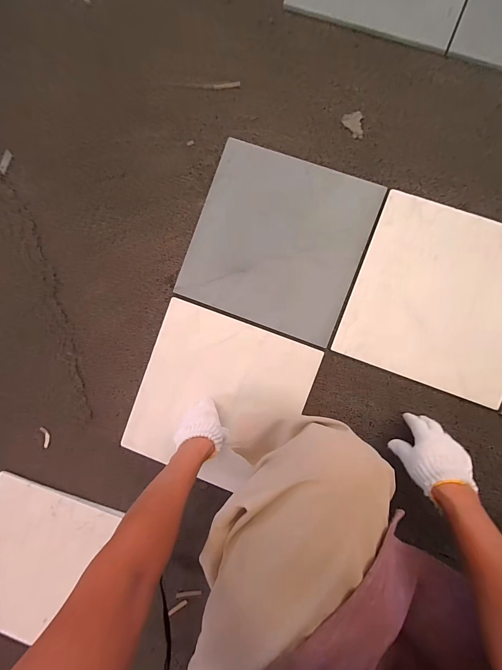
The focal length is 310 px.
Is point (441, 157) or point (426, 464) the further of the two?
point (441, 157)

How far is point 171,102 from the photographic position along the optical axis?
0.652m

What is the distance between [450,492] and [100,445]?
23.55 inches

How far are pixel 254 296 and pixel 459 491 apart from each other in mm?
434

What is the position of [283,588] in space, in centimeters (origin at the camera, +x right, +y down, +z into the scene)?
(2.7, 21.1, 23.9)

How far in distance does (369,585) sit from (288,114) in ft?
2.357

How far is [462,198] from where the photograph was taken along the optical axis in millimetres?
562

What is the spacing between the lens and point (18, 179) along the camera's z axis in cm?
68.2

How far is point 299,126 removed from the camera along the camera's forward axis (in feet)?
2.002

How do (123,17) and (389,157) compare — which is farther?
(123,17)

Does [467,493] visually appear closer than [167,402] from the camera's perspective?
Yes

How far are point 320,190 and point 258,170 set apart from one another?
11.7 cm

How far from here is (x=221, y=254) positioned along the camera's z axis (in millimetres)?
593

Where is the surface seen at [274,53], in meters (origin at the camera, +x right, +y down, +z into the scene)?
(0.047, -0.520, 0.636)

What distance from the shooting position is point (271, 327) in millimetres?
581

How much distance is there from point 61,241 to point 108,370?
26.8cm

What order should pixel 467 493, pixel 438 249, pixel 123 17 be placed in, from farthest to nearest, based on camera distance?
pixel 123 17 > pixel 438 249 > pixel 467 493

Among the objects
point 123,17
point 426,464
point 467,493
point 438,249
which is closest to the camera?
point 467,493

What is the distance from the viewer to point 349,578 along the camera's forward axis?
0.755 ft

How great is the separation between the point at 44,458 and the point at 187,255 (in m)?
0.491

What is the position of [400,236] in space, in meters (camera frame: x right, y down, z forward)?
(0.269, -0.171, 0.561)

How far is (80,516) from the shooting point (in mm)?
599

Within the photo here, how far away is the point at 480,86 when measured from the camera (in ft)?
1.875
